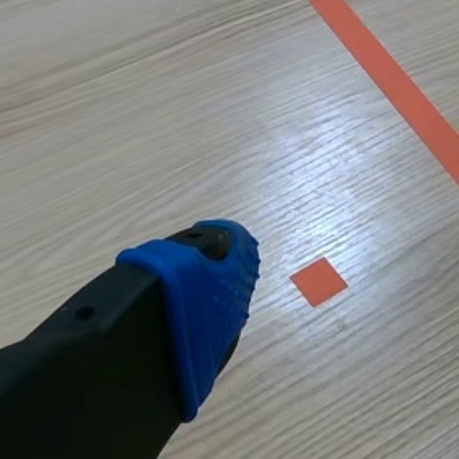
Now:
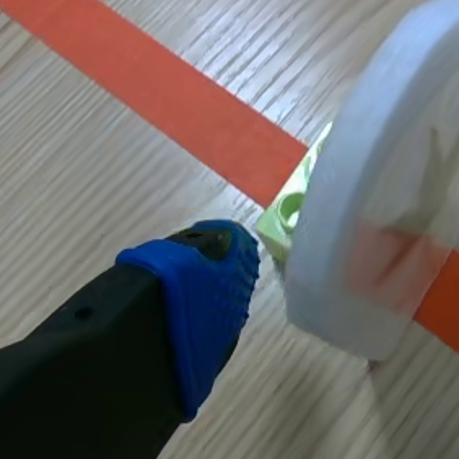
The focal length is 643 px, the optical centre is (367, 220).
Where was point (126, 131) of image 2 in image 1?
[345, 52]
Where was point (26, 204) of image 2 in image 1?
[292, 65]
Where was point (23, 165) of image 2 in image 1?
[295, 50]
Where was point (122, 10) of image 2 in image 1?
[359, 5]
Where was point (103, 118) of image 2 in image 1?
[336, 44]
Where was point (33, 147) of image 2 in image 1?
[301, 44]
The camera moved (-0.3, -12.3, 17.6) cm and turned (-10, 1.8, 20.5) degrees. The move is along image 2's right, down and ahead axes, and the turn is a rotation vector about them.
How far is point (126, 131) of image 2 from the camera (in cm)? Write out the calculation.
Match in image 1: (345, 52)
Lens distortion: small
Without the rotation = (345, 52) rotated by (10, -1.8, -20.5) degrees = (241, -49)
Shift in y = -49 - 131 = -180 px
Pixels from centre = -49 - 220 = -269 px
Depth = (focal length * move down - pixels from centre * move ahead) / shift = (643 * (-12.3) - (-269) * 17.6) / (-180) = (-7908.9 - (-4734.4)) / (-180) = -3174.5 / (-180) = 17.6 cm
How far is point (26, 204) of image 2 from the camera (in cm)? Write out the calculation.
Match in image 1: (292, 65)
Lens distortion: small
Without the rotation = (292, 65) rotated by (10, -1.8, -20.5) degrees = (194, -16)
Shift in y = -16 - 204 = -220 px
Pixels from centre = -16 - 220 = -236 px
Depth = (focal length * move down - pixels from centre * move ahead) / shift = (643 * (-12.3) - (-236) * 17.6) / (-220) = (-7908.9 - (-4153.6)) / (-220) = -3755.3 / (-220) = 17.1 cm
